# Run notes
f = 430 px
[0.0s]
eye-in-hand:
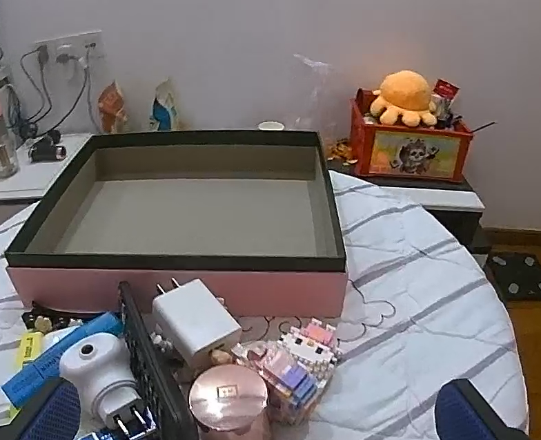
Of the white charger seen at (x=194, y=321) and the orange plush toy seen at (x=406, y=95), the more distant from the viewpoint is the orange plush toy.
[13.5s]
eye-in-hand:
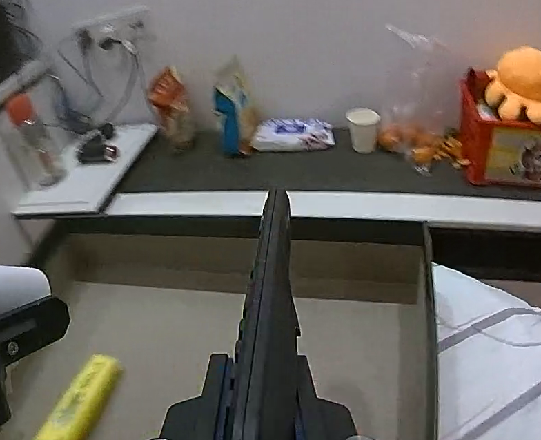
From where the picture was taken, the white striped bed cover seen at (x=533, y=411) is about 7.7 inches away.
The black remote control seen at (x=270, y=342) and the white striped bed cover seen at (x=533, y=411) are 7.8 inches apart.
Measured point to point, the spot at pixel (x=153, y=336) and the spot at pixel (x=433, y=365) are 7.4 inches apart.
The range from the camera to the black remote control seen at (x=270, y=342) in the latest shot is 3.9 inches.
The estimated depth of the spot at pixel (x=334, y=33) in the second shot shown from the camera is 37.2 inches.
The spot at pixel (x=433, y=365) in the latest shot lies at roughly 7.1 inches from the camera.
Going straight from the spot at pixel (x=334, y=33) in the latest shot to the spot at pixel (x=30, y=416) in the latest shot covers 38.1 inches.
